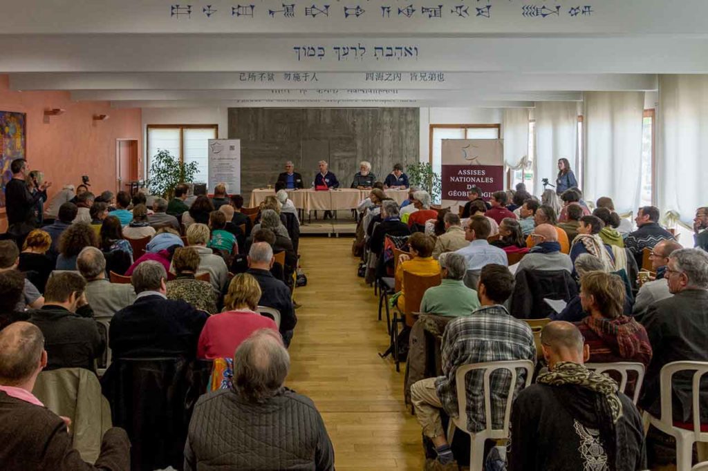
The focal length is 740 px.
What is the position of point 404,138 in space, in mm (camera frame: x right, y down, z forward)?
(1342, -2565, 19594)

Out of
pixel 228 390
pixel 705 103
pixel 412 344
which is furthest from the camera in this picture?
pixel 705 103

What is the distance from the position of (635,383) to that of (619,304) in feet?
1.26

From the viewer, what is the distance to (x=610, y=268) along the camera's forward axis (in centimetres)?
546

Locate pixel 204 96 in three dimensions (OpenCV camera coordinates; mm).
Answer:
(-3099, -2885, 15367)

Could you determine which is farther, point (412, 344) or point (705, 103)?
point (705, 103)

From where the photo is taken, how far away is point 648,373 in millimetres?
3750

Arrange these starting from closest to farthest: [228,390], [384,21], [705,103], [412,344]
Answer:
[228,390]
[412,344]
[384,21]
[705,103]

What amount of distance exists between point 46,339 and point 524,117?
55.5 feet

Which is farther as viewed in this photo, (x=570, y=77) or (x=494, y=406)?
(x=570, y=77)

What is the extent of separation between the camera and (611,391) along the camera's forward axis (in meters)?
2.41

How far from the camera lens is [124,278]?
5215mm

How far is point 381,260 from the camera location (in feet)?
25.8

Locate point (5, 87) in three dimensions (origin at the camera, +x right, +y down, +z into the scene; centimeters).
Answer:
(-557, -237, 1188)

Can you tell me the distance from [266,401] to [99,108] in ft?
51.6

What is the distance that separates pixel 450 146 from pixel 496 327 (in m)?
8.95

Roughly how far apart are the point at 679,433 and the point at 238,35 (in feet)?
16.8

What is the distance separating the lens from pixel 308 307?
8.42 meters

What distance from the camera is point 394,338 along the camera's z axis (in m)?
6.41

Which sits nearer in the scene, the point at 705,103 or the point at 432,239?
the point at 432,239

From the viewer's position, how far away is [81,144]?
611 inches

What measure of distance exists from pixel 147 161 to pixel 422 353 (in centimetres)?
1743

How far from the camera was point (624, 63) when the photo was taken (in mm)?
9477
